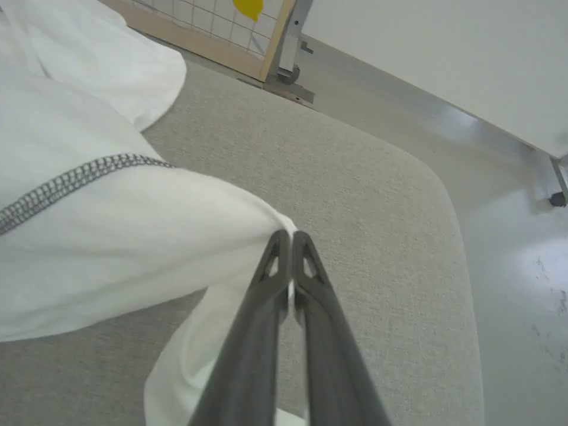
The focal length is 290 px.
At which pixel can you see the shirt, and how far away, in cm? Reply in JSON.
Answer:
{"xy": [49, 248], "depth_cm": 11.5}

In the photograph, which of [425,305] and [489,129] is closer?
[425,305]

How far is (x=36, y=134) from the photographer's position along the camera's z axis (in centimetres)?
10.5

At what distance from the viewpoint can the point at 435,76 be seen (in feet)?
3.03

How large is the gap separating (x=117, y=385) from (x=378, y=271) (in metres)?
0.22

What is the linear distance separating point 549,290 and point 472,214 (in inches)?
14.28

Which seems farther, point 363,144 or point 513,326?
point 513,326

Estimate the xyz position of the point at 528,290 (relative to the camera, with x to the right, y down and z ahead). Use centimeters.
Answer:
(78.1, 24.8, 91.7)

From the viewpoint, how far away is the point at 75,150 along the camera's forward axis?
0.350ft

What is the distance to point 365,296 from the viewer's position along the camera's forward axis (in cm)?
25.8

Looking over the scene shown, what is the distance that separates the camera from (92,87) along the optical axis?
8.69 inches

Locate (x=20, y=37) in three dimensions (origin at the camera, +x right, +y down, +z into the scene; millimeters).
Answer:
(-193, -129, 200)

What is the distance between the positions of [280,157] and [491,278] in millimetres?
910

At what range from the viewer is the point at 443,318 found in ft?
0.96

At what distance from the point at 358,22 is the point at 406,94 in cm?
38.2

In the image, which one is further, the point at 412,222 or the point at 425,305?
the point at 412,222

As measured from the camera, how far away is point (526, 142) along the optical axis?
108.4 cm

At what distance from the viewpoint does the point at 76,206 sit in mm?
105
